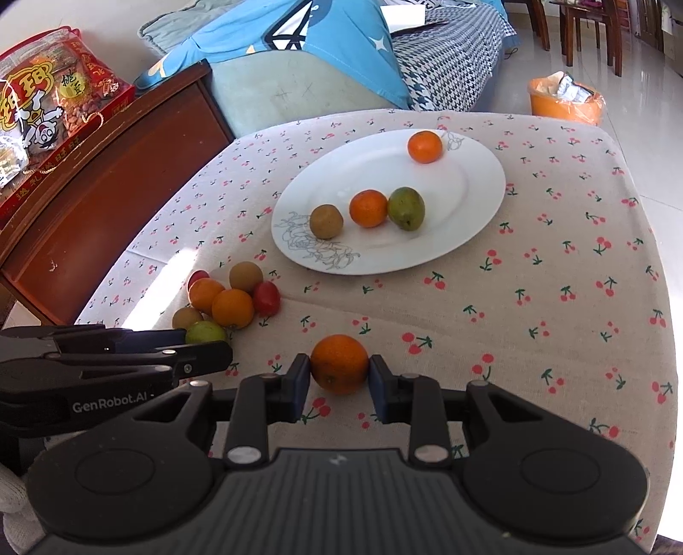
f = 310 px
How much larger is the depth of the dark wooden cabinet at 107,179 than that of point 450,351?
187 millimetres more distance.
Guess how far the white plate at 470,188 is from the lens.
Approximately 230 millimetres.
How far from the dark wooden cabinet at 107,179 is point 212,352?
Around 373 millimetres.
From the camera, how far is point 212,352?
Its depth is about 169 millimetres.
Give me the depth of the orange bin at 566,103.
I'd estimate 454 millimetres.
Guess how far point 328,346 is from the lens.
That's 144 millimetres.
